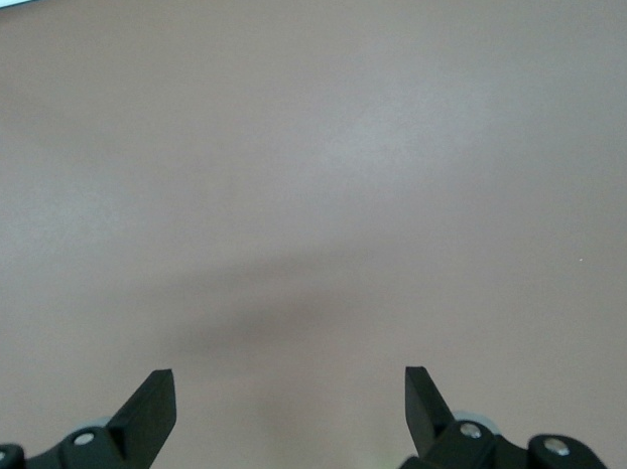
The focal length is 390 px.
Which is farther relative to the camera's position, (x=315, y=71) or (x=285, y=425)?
(x=285, y=425)

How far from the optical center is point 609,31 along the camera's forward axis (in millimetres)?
579

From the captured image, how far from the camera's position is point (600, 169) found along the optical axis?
0.602 m

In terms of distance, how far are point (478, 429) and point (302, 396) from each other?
619mm

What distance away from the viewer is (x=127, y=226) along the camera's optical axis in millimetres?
658

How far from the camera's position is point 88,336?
26.94 inches

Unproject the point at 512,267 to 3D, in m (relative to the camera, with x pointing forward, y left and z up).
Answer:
(0.627, -0.323, -0.053)

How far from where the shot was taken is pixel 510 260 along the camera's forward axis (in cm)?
62.6

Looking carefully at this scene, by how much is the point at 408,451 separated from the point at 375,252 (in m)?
0.357

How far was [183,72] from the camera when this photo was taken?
2.048 ft

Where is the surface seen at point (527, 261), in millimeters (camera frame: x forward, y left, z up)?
(625, -346, -43)

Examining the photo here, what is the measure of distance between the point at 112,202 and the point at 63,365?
31.0 centimetres

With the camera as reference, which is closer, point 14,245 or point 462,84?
point 462,84

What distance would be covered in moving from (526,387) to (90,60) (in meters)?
0.903

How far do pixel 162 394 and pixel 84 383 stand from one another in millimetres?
691

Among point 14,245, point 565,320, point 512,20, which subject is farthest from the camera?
point 14,245

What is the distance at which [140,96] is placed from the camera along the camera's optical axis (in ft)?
2.075

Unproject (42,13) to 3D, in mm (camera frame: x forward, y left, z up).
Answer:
(627, 437, 358)

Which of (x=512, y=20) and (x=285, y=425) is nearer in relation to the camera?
(x=512, y=20)

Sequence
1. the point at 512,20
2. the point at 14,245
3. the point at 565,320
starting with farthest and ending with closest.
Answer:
1. the point at 14,245
2. the point at 565,320
3. the point at 512,20

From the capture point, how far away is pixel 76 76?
0.635 meters

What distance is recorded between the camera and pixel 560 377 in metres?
0.643

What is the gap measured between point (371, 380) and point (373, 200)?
30.6 centimetres
